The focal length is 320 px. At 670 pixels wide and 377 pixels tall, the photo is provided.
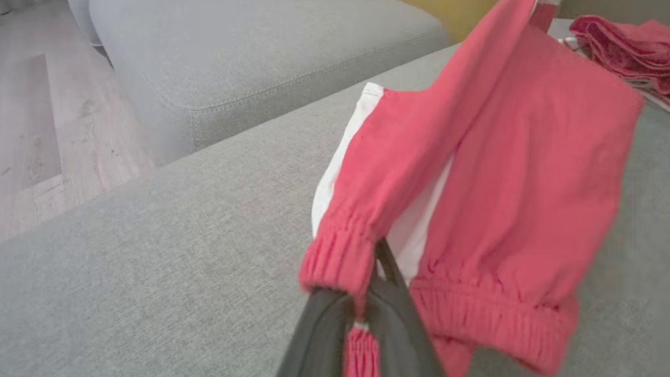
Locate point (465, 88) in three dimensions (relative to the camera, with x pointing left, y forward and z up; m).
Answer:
(-0.064, 0.157, 0.049)

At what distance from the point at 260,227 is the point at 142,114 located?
18.37 inches

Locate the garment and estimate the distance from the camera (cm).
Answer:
(516, 180), 14.7 cm

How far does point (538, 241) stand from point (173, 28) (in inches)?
27.18

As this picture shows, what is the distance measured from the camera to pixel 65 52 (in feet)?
5.39

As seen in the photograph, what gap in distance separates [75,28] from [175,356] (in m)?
2.46

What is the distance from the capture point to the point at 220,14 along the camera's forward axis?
62.9 centimetres

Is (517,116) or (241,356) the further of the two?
(517,116)

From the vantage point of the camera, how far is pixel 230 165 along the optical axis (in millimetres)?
288

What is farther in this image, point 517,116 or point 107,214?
point 107,214

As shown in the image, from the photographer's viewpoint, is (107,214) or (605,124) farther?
(107,214)

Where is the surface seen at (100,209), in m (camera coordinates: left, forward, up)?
(0.188, 0.266, -0.017)

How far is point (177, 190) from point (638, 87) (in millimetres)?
440

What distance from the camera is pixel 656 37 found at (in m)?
0.29

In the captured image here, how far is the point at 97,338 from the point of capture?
173 mm

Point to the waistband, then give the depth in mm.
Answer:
(344, 262), 83 mm

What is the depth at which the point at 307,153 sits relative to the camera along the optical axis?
0.28m

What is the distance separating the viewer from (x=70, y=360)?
0.544 ft

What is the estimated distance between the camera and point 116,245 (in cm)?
22.7
